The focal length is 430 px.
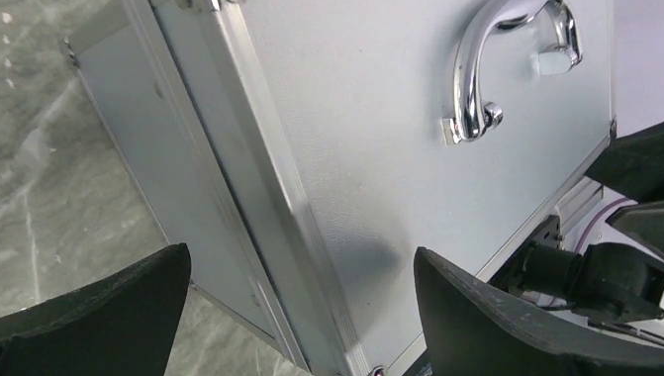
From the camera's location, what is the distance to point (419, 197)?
0.514 feet

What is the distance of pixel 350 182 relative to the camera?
0.133 meters

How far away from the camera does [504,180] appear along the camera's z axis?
19.7 cm

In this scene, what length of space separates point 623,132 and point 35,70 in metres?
0.786

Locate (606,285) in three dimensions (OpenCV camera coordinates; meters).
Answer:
(0.301, 0.107, 0.470)

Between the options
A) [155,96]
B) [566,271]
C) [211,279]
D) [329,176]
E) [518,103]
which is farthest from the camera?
[566,271]

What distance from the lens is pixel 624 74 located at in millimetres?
668

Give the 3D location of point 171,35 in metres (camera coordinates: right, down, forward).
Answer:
(-0.044, -0.042, 0.116)

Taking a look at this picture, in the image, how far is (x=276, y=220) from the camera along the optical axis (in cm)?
12.8

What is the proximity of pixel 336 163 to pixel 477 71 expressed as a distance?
67mm

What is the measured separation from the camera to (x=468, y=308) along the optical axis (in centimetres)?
9.5

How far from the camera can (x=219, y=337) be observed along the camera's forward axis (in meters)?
0.290

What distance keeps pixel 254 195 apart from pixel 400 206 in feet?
0.170

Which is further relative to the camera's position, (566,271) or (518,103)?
(566,271)

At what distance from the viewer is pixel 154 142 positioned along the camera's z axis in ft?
0.574

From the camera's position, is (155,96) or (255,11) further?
(155,96)

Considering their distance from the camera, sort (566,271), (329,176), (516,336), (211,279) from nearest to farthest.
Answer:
1. (516,336)
2. (329,176)
3. (211,279)
4. (566,271)

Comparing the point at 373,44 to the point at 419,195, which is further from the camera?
the point at 419,195

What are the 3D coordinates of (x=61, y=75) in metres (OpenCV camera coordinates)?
(-0.137, -0.057, 0.213)

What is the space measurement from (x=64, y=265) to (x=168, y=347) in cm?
13.5

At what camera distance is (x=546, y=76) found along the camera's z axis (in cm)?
21.1

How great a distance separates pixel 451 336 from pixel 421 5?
0.340ft

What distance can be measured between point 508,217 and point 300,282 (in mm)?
116
